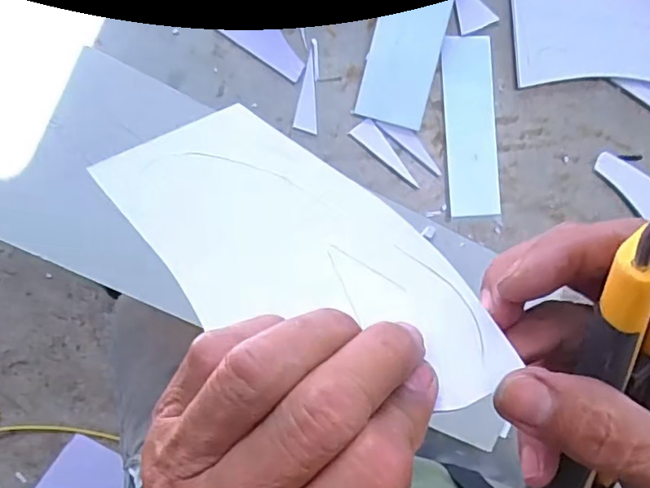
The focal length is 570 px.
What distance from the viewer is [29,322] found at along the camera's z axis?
1096 millimetres

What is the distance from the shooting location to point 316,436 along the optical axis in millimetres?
140

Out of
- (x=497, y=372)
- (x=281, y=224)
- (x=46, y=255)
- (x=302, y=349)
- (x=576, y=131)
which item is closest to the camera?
(x=302, y=349)

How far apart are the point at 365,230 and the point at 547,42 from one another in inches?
12.12

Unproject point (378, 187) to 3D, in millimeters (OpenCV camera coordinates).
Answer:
(39, -41, 419)

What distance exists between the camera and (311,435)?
140mm

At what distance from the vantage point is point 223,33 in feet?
1.306

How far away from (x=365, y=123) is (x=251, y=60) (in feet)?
0.299

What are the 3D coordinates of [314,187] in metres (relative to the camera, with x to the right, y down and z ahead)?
(-0.004, -0.021, 0.212)

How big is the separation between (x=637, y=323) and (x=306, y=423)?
100mm

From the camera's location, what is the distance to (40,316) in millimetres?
1102

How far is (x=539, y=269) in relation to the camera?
0.601ft

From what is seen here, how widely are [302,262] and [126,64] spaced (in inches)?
10.22

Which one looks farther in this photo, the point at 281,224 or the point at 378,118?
the point at 378,118

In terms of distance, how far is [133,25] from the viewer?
0.395m

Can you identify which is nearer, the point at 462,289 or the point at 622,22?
the point at 462,289

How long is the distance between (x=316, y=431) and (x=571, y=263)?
100mm

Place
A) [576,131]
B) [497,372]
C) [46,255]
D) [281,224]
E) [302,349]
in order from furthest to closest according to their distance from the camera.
[576,131] > [46,255] > [281,224] > [497,372] > [302,349]

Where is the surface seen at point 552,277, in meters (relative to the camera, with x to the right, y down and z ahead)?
(0.073, 0.011, 0.184)

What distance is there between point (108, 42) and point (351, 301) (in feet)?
0.965

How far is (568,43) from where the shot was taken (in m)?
0.433

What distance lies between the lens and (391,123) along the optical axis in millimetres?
414

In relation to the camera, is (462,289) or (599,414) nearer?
(599,414)
